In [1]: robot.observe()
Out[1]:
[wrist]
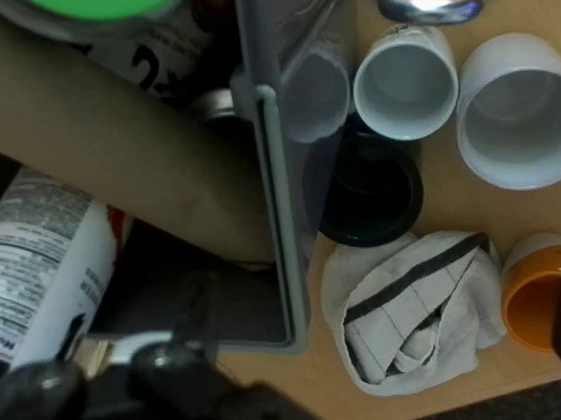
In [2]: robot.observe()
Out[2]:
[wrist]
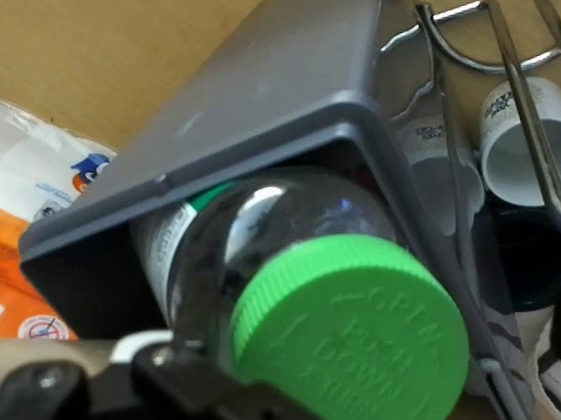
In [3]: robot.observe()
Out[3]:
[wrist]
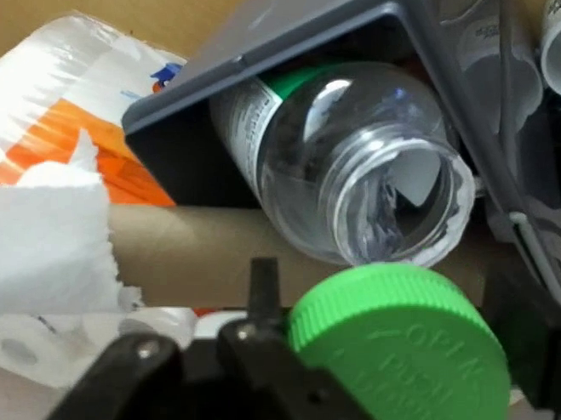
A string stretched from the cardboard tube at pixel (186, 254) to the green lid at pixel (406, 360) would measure 13.2 cm.
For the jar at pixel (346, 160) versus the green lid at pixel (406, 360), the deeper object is the jar.
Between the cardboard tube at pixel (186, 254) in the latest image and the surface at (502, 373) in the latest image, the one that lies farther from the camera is the cardboard tube at pixel (186, 254) in the latest image.
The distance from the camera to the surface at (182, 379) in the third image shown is 11.4 cm.
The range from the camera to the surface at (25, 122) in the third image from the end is 22.1 cm.
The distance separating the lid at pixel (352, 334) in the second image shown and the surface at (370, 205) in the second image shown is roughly 4.9 cm.
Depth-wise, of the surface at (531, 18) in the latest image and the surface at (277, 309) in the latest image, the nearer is the surface at (277, 309) in the latest image.
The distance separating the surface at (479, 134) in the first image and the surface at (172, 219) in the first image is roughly 31.2 cm.
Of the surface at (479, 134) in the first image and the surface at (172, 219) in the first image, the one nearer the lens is the surface at (172, 219) in the first image.
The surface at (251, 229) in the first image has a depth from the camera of 28.4 cm.
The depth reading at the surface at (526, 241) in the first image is 58.7 cm.
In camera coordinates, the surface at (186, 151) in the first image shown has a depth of 26.2 cm.
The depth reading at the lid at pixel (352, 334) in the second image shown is 15.0 cm.
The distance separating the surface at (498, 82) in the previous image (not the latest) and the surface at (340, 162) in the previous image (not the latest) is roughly 37.8 cm.
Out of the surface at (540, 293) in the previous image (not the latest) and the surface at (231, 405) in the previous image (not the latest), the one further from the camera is the surface at (540, 293) in the previous image (not the latest).
